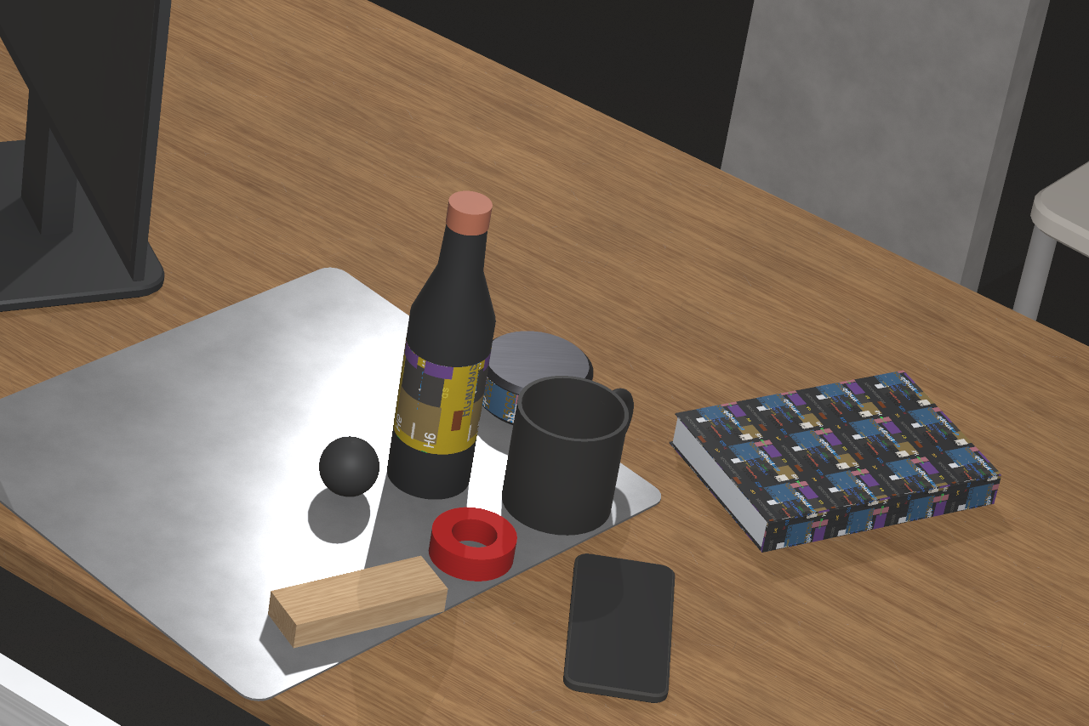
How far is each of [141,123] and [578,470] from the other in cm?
38.6

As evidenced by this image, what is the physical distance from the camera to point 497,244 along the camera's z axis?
290.9 centimetres

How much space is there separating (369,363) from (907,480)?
40.8 cm

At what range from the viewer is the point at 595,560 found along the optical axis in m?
2.573

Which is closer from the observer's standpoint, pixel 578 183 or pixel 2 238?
pixel 2 238

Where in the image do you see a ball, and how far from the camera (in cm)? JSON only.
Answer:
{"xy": [349, 466], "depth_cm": 257.6}

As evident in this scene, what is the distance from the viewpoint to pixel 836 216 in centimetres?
396.8

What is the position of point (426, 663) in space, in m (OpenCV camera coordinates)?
(-0.079, 0.201, 2.466)

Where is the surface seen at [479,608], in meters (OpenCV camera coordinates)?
(-0.045, 0.168, 2.524)

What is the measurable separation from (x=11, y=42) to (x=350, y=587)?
0.565 meters

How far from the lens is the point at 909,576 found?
2.624m

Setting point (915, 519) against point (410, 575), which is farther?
point (915, 519)

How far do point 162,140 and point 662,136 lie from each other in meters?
2.027

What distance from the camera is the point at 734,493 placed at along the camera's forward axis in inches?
104.24

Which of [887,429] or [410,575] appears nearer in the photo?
[410,575]

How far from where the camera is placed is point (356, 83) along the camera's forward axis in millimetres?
3084

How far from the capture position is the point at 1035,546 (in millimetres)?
2677

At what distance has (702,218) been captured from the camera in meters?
2.985
